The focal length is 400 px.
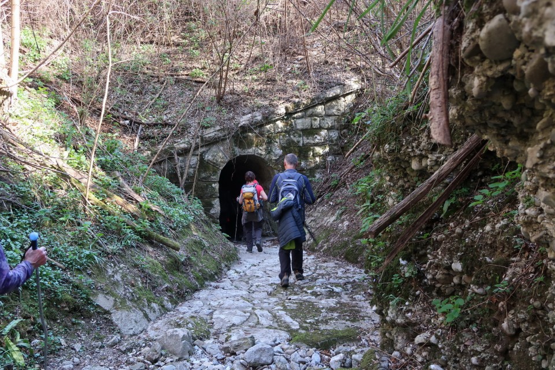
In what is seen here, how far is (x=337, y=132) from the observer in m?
10.7

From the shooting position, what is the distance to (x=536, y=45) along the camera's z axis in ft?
3.85

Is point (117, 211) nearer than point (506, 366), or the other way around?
point (506, 366)

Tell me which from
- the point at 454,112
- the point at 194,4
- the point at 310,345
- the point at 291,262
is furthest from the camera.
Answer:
the point at 194,4

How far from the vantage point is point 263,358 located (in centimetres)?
307

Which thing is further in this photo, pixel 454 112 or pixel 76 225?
pixel 76 225

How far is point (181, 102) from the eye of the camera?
10.0 meters

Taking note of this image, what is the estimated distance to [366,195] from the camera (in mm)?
4391

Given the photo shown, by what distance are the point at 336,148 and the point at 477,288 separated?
8422 mm

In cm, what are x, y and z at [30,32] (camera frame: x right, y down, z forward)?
(-517, -320, 832)

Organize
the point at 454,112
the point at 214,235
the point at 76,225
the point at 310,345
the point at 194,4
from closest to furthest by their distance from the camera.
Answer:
the point at 454,112
the point at 310,345
the point at 76,225
the point at 214,235
the point at 194,4

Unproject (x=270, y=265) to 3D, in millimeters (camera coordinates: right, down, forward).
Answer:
(-130, 1444, 7152)

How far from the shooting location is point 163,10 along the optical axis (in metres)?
10.8

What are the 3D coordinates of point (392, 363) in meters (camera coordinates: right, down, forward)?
(0.81, 1.25, 2.78)

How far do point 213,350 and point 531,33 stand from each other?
312 cm

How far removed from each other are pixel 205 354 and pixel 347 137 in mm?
8322

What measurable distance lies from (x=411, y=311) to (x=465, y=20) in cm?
204

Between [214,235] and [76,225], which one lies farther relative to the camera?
[214,235]

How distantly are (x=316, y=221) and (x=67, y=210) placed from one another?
220 inches

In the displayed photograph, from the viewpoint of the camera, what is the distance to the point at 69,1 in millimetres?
7691

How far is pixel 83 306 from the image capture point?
137 inches

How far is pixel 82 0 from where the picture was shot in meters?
8.08

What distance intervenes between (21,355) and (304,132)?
8743 mm
